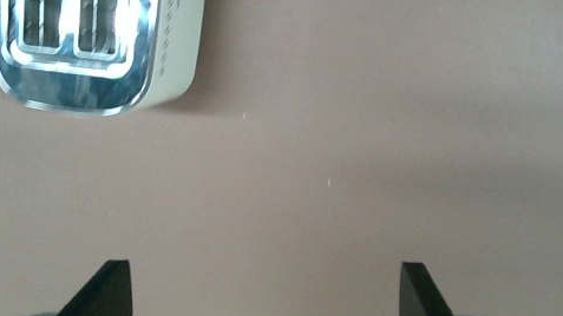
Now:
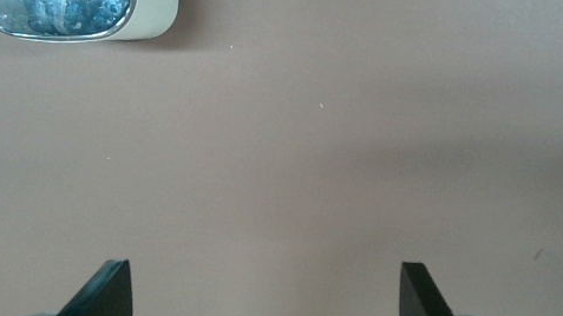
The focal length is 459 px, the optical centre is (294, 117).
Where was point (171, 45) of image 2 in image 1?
[186, 109]
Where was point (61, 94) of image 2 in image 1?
[73, 146]
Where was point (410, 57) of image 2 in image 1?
[425, 141]
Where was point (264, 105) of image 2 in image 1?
[273, 176]
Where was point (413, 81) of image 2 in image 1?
[427, 166]
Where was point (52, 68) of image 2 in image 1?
[66, 120]
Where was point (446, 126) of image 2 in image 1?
[457, 215]
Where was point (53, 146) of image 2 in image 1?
[59, 196]
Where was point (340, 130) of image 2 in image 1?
[348, 208]
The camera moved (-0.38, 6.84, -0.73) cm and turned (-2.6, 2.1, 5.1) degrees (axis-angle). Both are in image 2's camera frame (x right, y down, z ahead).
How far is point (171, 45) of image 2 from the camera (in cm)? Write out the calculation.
Match in image 1: (186, 109)
Lens distortion: small
With the camera's turn undone = (186, 109) rotated by (2.6, -2.1, -5.1) degrees = (167, 98)
Shift in y = 98 − 45 = 53 px
Pixels from centre = 98 − 117 = -19 px
Depth = (focal length × move down − pixels from centre × move ahead) / shift = (459 × 6.84 − (-19) × (-0.73)) / 53 = (3139.56 − 13.87) / 53 = 3125.69 / 53 = 59.0 cm
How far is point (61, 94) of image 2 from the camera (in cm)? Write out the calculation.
Match in image 1: (73, 146)
Lens distortion: small
With the camera's turn undone = (73, 146) rotated by (2.6, -2.1, -5.1) degrees = (55, 146)
Shift in y = 146 − 94 = 52 px
Pixels from centre = 146 − 117 = 29 px
Depth = (focal length × move down − pixels from centre × move ahead) / shift = (459 × 6.84 − 29 × (-0.73)) / 52 = (3139.56 − (-21.17)) / 52 = 3160.73 / 52 = 60.8 cm
